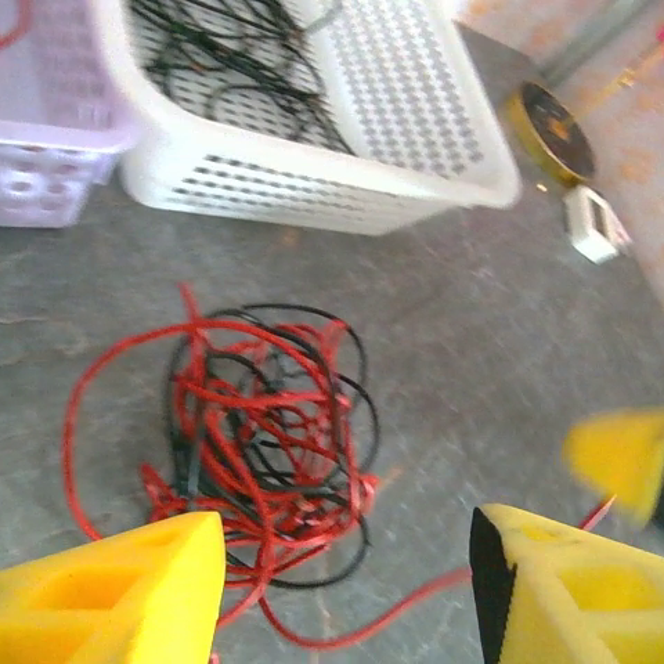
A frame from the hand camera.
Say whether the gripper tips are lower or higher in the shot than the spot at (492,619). Higher.
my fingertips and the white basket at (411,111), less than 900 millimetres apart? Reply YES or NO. YES.
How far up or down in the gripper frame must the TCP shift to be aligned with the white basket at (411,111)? Up: 44 millimetres.
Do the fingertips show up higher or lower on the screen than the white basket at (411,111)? Lower.
